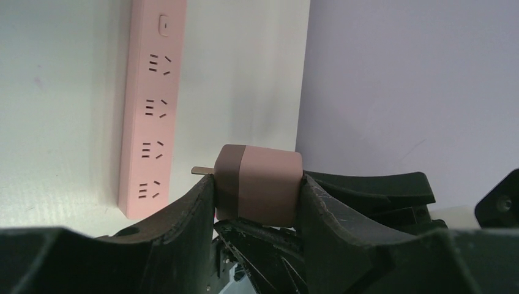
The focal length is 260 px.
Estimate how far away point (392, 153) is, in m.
0.668
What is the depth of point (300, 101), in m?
0.754
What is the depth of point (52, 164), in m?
0.215
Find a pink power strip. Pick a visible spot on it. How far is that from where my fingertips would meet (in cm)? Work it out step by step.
Where the fingertips would meet: at (258, 179), depth ≈ 14.9 cm
Pink power strip: at (157, 15), depth ≈ 24.3 cm
Forward = object depth − fingertip depth = 24.3 − 14.9 = 9.4 cm
Right of the fingertips ≈ -9.5 cm
Down from the fingertips ≈ -14.2 cm
Straight-line distance = √(forward² + right² + down²) = √(9.4² + (-9.5)² + (-14.2)²) = 19.5 cm
